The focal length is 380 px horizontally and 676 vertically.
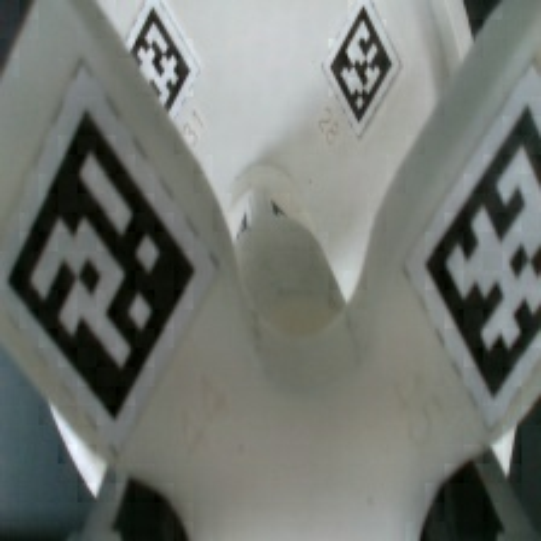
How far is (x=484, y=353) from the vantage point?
0.064 m

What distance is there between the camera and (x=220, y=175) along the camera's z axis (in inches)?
6.64

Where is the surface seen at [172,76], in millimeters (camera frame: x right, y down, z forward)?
(-42, -45, 159)

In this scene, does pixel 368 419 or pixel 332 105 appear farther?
pixel 332 105

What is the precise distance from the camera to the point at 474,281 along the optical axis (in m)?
0.061

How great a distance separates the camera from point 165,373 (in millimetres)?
62

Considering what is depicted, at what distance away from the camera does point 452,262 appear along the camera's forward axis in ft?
0.197

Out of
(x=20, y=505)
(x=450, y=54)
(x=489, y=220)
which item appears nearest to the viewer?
(x=489, y=220)

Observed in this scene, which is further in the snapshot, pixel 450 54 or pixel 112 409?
pixel 450 54

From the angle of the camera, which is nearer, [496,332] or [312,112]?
[496,332]

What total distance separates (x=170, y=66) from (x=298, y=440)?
121 millimetres

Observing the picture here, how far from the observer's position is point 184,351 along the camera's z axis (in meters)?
0.062

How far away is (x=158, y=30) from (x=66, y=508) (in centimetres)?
14.2

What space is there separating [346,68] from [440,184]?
11.8 centimetres

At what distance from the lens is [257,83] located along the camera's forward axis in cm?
16.4

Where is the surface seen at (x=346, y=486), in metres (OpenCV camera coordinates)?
(0.013, 0.023, 0.071)

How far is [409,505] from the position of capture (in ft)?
0.240

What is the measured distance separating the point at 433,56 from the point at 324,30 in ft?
0.162

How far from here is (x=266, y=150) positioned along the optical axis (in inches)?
6.67

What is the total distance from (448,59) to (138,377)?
6.15 inches

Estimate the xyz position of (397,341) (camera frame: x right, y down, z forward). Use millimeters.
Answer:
(21, 7, 64)

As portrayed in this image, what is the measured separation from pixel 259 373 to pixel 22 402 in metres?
0.167

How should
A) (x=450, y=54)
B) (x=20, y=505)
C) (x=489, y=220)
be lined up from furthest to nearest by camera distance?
(x=20, y=505), (x=450, y=54), (x=489, y=220)
